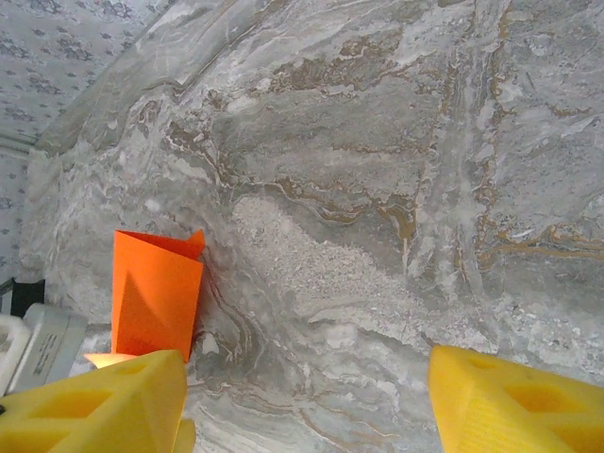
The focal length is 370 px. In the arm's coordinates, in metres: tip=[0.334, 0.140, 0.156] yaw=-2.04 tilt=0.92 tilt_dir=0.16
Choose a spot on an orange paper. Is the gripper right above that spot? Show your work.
Orange paper: at (158, 271)
Going straight down, the gripper lands at: (464, 341)
Error right in the image ~ -0.217 m
Error up in the image ~ 0.054 m
Image right, in the arm's axes = (cos(yaw), sin(yaw)) = (cos(-2.04), sin(-2.04)) = (-0.452, -0.892)
Image up, in the arm's axes = (-sin(yaw), cos(yaw)) = (0.892, -0.452)
Move = error right * image right + error up * image up = -0.217 * (-0.452, -0.892) + 0.054 * (0.892, -0.452) = (0.146, 0.169) m
Target = tip + move = (0.334, 0.140) + (0.146, 0.169) = (0.480, 0.309) m
Distance to move = sqrt(0.146**2 + 0.169**2) = 0.223 m
Lined up (within 0.02 m)? 0.223 >= 0.02, so no
